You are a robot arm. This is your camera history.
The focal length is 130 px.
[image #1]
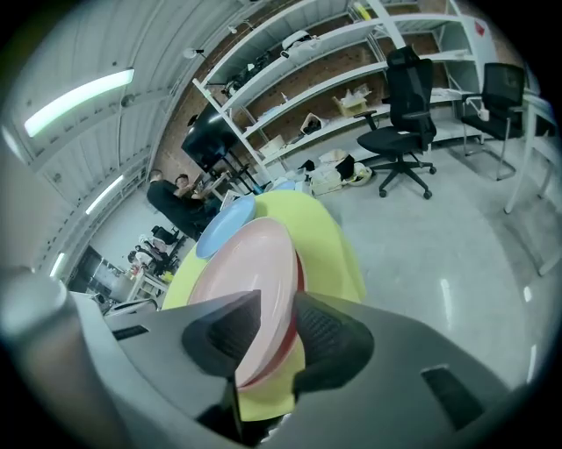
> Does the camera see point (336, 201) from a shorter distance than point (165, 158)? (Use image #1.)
Yes
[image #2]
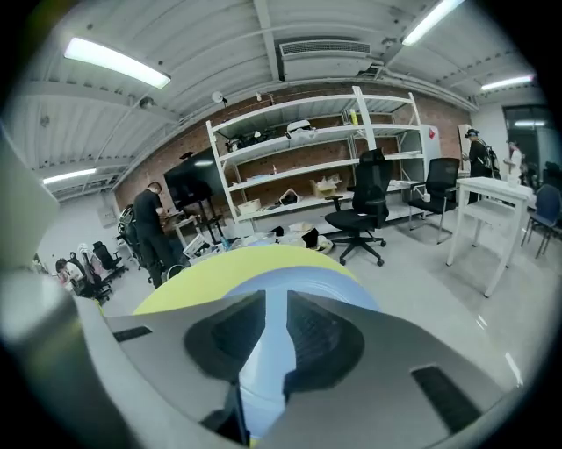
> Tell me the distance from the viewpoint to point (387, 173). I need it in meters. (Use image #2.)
1.00 metres
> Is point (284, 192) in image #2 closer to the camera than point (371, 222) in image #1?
No
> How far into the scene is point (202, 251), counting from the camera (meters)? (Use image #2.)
1.33 metres
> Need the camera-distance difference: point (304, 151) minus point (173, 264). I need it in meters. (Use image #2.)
0.45 metres
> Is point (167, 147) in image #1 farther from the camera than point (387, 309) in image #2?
Yes
